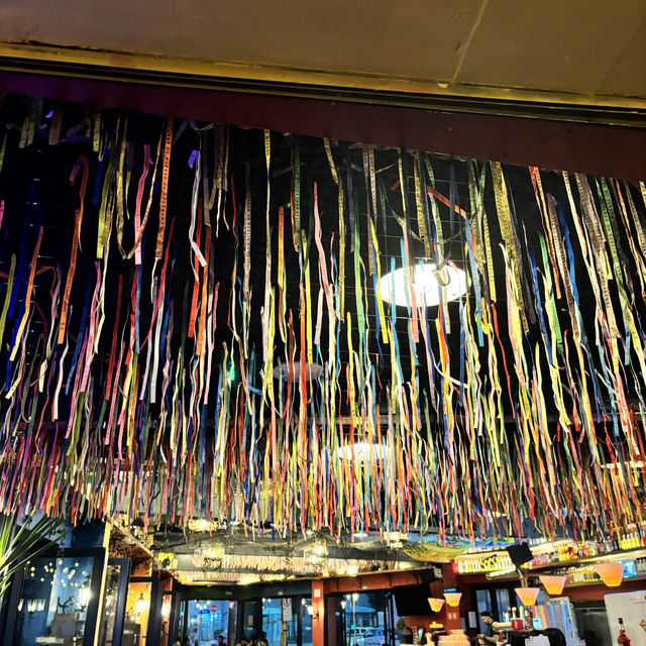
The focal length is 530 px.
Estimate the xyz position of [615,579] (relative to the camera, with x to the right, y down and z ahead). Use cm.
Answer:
(411, 361, 745)

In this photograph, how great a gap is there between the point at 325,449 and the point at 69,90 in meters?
3.29

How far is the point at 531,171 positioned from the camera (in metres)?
1.82

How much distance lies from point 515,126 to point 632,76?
0.21m

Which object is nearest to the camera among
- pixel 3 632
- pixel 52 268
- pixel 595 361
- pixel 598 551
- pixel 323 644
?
pixel 52 268

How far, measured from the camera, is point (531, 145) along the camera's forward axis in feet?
3.70

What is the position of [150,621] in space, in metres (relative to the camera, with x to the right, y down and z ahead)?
(-4.36, 7.55, 13.42)

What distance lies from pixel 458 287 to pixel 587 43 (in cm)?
186

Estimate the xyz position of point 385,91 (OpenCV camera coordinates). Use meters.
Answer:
(0.11, -0.42, 0.97)

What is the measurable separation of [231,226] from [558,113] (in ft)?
5.48

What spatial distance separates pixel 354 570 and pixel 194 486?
396 inches

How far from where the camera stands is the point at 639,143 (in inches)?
43.5

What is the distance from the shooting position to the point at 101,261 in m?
2.63

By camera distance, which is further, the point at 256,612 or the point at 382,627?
the point at 256,612

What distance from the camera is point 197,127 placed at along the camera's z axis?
5.46 feet

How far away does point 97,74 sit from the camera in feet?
3.03

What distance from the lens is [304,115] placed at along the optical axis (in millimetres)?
1047

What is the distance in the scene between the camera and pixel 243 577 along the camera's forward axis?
54.5 ft

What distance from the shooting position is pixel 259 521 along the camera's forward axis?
5395 millimetres

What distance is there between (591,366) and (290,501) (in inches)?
113

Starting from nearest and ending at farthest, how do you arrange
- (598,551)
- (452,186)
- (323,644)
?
(452,186) < (598,551) < (323,644)

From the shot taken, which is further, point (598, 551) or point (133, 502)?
point (598, 551)

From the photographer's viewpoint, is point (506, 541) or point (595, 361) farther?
point (506, 541)
